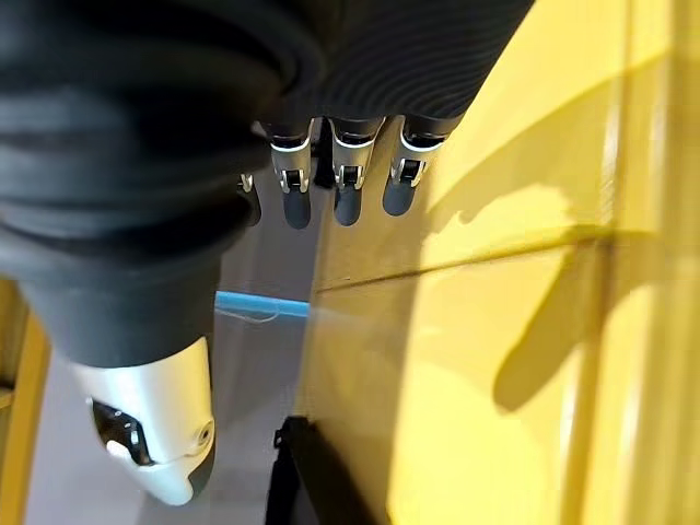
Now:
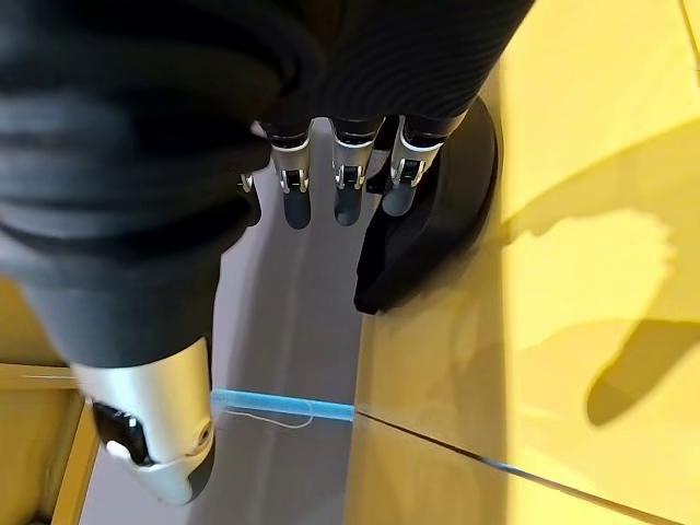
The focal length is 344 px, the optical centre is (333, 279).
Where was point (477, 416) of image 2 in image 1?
[410, 252]
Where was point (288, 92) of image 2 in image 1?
on the gripper
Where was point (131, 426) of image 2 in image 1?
on the gripper
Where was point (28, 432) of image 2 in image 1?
out of view
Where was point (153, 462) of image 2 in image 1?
on the gripper
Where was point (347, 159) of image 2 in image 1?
on the gripper
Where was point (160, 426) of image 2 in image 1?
on the gripper
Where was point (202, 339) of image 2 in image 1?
on the gripper
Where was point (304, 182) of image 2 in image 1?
on the gripper
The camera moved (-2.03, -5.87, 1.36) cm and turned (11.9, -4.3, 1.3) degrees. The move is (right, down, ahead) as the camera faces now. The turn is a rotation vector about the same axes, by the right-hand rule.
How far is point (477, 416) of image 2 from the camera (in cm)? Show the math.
Match in image 1: (410, 252)
Lens distortion: small
With the camera's turn undone = (410, 252) rotated by (-11.9, 4.3, -1.3) degrees = (438, 322)
Disparity in y = 322 - 416 = -94 px
Pixels from centre = 322 - 279 = 43 px
Depth = (focal length * move down - pixels from centre * move ahead) / disparity = (344 * (-5.87) - 43 * 1.36) / (-94) = (-2019.28 - 58.48) / (-94) = -2077.76 / (-94) = 22.1 cm
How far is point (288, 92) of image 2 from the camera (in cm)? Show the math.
Match in image 1: it moves with the camera, so can't triangulate
Depth ~ 7.0 cm
